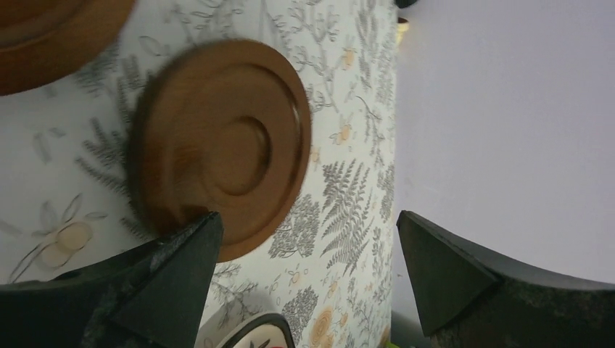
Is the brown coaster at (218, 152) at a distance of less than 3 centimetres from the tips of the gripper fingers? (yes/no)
no

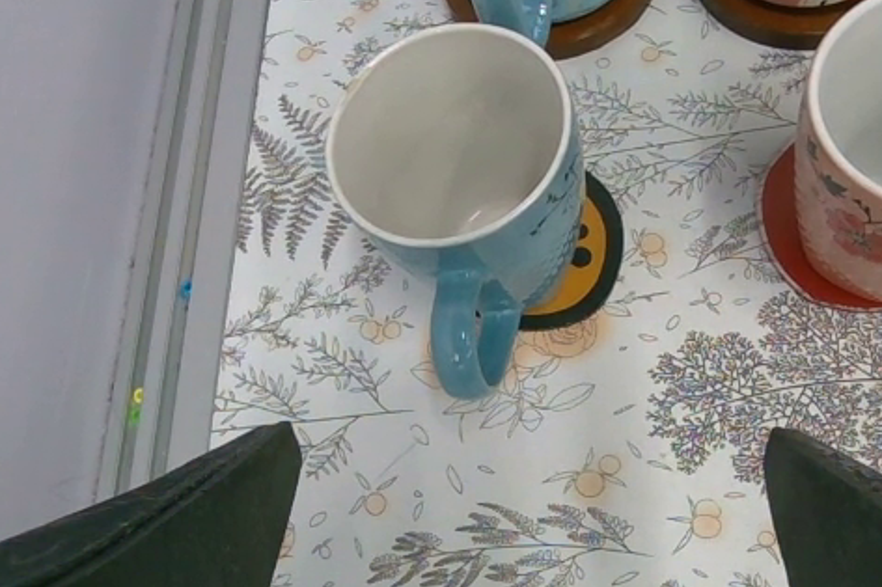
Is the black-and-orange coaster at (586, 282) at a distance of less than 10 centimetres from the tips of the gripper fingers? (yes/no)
no

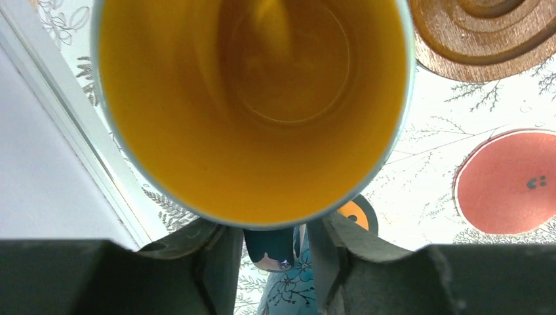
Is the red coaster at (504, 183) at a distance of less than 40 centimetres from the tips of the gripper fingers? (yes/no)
yes

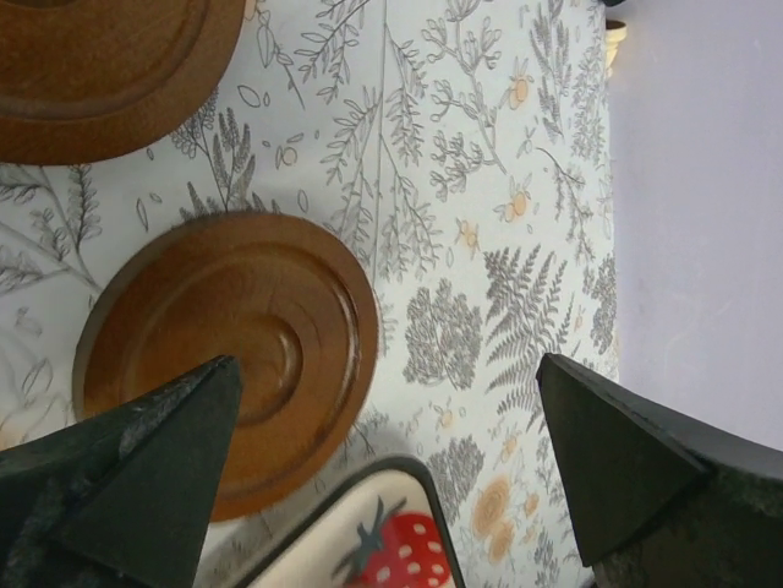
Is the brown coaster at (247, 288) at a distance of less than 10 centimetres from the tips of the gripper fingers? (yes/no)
yes

